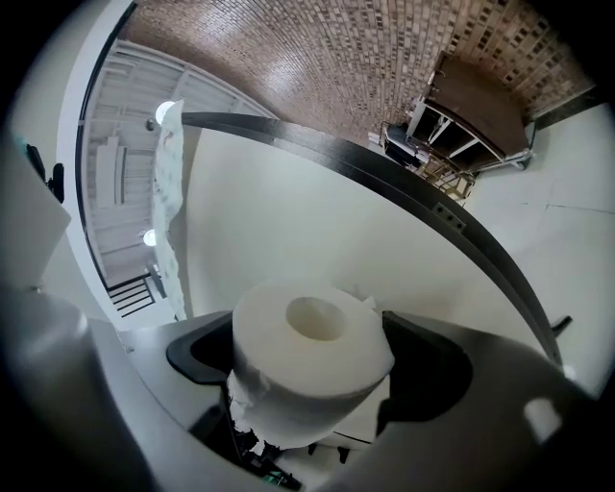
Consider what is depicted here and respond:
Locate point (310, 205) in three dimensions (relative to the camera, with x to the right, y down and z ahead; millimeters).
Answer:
(2, -44, 168)

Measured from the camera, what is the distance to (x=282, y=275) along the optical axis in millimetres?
212

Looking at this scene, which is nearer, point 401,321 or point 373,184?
point 401,321

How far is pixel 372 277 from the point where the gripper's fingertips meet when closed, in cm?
9.6

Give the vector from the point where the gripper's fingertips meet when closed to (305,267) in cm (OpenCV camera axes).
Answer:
(0.1, -1.9, 8.5)

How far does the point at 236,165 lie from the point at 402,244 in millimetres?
255

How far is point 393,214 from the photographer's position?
0.134 metres

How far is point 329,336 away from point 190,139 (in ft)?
1.492

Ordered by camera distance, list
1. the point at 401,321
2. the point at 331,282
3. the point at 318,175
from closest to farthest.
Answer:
the point at 401,321
the point at 318,175
the point at 331,282

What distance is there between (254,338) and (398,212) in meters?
0.158

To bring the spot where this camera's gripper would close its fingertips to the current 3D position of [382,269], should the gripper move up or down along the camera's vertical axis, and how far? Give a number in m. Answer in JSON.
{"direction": "up", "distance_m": 0.022}

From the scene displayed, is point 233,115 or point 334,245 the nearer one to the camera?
point 334,245

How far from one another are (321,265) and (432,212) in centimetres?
14.0

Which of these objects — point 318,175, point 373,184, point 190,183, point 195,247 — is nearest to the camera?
point 373,184

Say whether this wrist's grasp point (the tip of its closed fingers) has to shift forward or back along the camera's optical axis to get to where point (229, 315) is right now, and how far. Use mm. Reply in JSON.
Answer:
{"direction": "back", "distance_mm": 34}

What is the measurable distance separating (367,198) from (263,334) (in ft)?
0.481

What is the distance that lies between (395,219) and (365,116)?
10.521 feet

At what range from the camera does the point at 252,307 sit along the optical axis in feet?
0.261

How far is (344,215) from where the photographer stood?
155 mm

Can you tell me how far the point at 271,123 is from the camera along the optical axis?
0.171m

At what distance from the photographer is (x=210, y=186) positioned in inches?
9.40

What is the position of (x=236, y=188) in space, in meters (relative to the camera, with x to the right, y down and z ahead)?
(-0.117, -0.086, 0.211)

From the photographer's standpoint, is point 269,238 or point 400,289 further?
point 269,238

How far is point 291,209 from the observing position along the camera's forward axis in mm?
179

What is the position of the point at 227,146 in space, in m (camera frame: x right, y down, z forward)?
(-0.140, -0.164, 0.201)

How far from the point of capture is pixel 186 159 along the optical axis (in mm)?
251

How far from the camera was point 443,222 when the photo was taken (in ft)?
0.379
